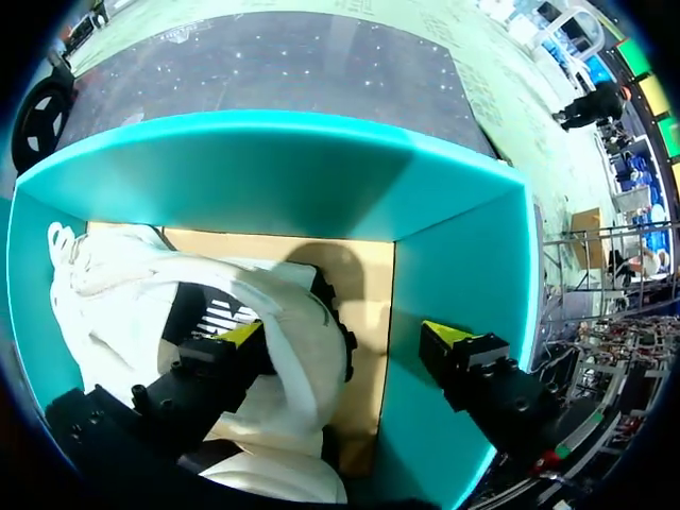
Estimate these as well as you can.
Query: how far behind pixel (x=496, y=329), depth-wise, is pixel (x=182, y=233)? A rough figure will do.
Result: 86 millimetres
Query: Find the distance between pixel (x=426, y=248) and the camera. A rough figure will do.
Result: 141 millimetres
Query: Along the viewing direction, how far away is pixel (x=324, y=90)? A rough figure will do.
Result: 1046 millimetres
Query: What's the z-distance of pixel (x=332, y=201) from the camera? A rough figure will do.
Result: 100 millimetres
Query: i need the depth for pixel (x=308, y=187)
A rough figure will do.
Result: 86 millimetres
Query: What distance separates pixel (x=208, y=124) from the camera? A rough figure will do.
Result: 46 millimetres
Query: Between pixel (x=324, y=90) and pixel (x=208, y=124), what's the distance? A rough figure will do.
Result: 1300 millimetres
